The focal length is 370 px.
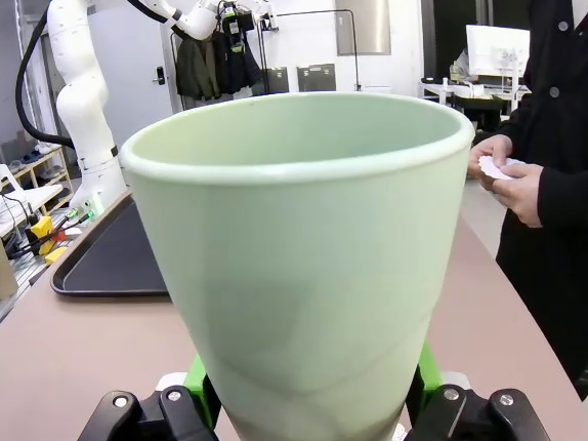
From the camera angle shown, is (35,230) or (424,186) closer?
(424,186)

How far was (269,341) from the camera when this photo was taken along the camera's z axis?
2.83 inches

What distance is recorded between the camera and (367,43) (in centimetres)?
367.2

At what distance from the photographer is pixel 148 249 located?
0.471 m

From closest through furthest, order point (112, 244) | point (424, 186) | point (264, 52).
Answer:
point (424, 186)
point (112, 244)
point (264, 52)

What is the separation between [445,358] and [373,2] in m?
4.107

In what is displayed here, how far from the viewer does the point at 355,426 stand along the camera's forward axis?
9.2 centimetres

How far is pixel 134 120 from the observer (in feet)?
13.204

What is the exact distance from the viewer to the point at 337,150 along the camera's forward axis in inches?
4.67

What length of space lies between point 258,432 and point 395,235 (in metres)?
0.075

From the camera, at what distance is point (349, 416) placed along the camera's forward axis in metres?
0.088

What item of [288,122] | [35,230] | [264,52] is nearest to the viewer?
[288,122]

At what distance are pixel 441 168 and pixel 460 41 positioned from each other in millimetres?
4606

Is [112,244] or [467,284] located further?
[112,244]

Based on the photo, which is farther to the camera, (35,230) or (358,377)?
(35,230)

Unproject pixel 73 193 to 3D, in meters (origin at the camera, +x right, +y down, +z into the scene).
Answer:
(-2.228, -0.291, 3.271)

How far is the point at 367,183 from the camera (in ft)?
0.192

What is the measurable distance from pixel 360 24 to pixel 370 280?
13.699ft

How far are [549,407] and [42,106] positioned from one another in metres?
4.799

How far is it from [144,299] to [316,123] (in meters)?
0.332

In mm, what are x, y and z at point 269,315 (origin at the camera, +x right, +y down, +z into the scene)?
(-5, 18, 68)

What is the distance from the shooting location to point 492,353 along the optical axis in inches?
10.10

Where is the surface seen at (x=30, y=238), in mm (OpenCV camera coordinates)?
(-685, 39, 787)
